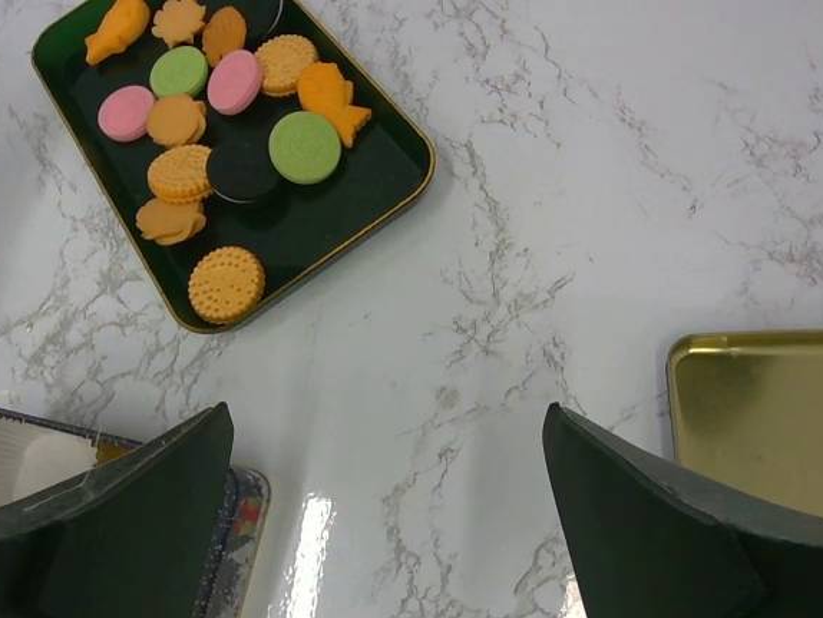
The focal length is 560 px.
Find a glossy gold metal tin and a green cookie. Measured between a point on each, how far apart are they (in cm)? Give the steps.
Glossy gold metal tin: pixel (762, 400), depth ≈ 27.0 cm
Green cookie: pixel (303, 136), depth ≈ 34.5 cm
Offset in the image plane ≈ 28.2 cm
Depth offset = 34.5 - 27.0 = 7.5 cm
Total distance = √(offset in the image plane² + depth offset²) = √(28.2² + 7.5²) = 29.2 cm
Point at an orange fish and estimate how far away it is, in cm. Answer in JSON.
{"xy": [326, 93], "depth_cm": 35.8}
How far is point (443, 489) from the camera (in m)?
0.288
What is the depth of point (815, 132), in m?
0.312
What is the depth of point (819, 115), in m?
0.314
